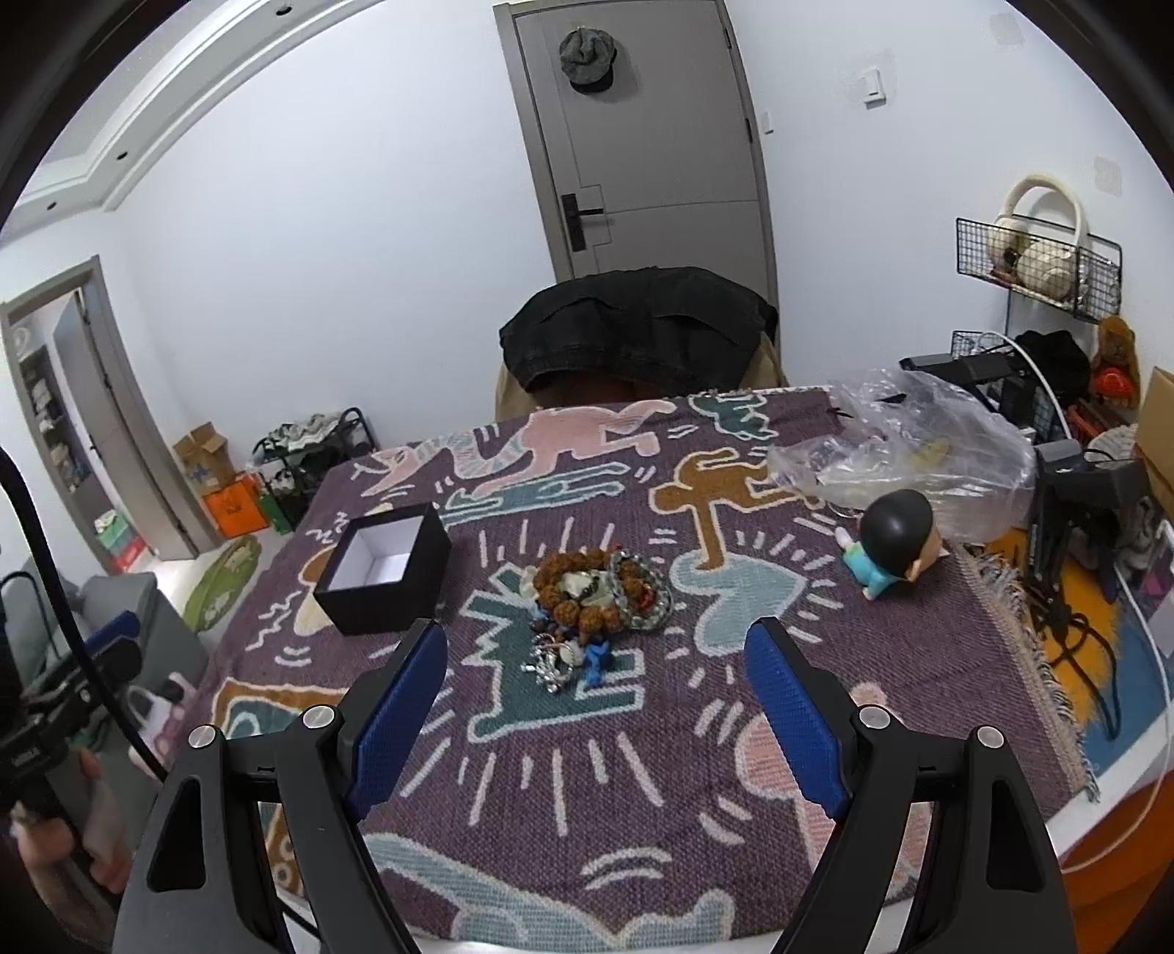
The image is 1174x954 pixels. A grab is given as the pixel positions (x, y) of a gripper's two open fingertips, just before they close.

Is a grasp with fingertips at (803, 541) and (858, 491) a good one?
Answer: No

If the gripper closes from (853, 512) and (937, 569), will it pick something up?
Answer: Yes

